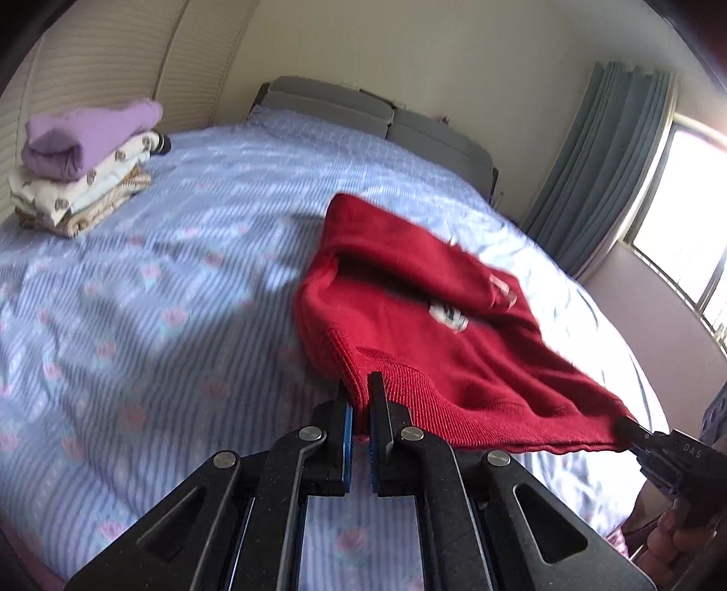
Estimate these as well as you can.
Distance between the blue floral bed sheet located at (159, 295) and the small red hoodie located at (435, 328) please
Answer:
0.28 m
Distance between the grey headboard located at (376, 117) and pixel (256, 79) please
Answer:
1.05 m
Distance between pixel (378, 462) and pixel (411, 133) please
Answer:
2.09 m
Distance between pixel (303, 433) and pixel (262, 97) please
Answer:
2.15 m
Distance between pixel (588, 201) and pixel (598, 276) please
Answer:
0.61 m
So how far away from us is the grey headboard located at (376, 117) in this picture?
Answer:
1.62 m
